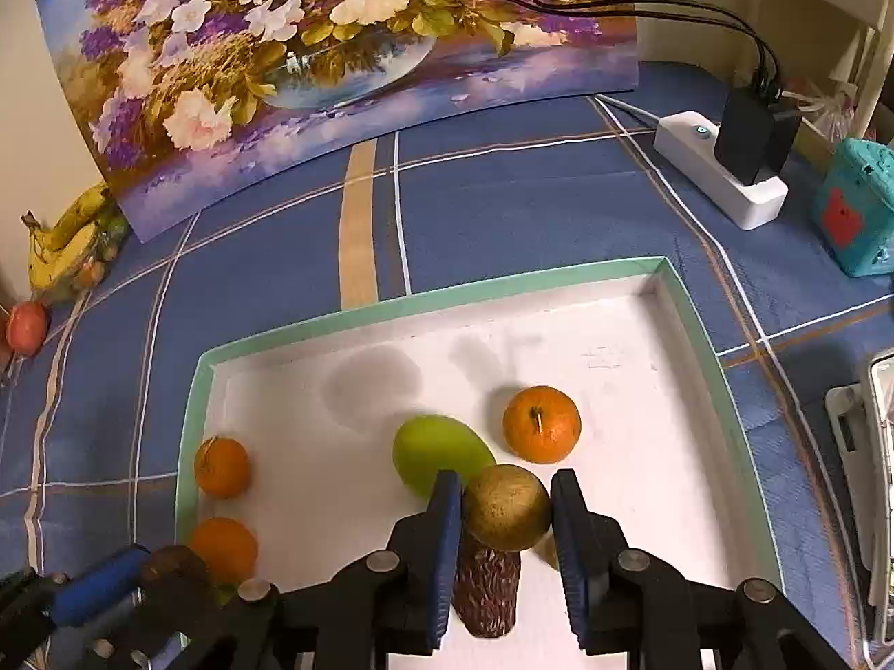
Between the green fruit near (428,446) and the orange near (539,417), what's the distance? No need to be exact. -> about 5 cm
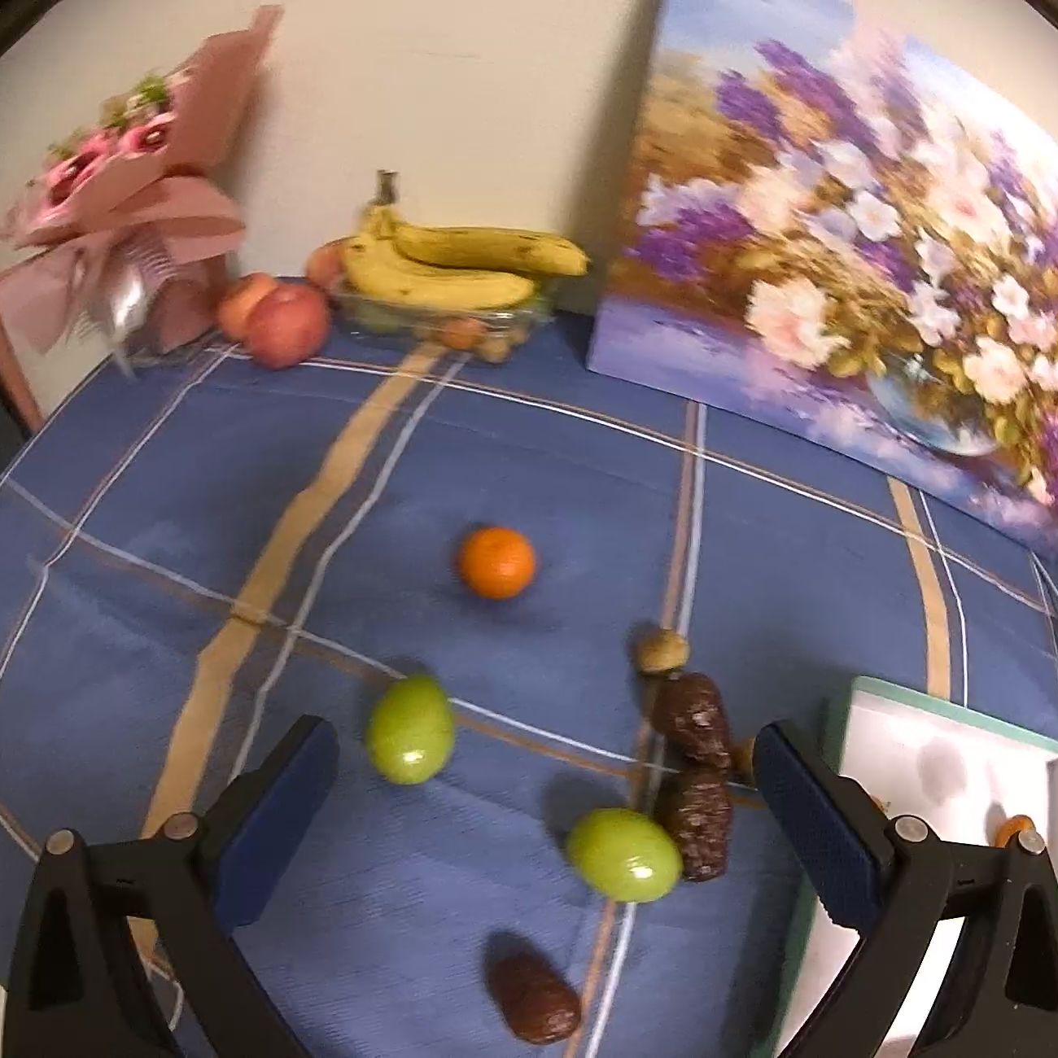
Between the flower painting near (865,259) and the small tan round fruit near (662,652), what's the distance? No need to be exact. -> about 33 cm
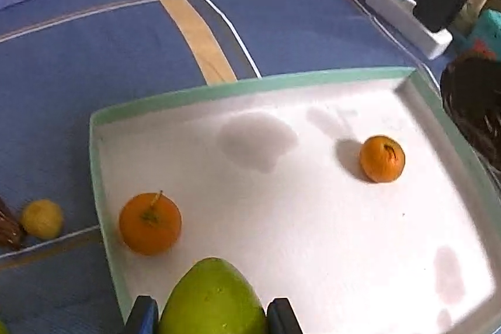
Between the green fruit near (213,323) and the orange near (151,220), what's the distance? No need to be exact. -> about 10 cm
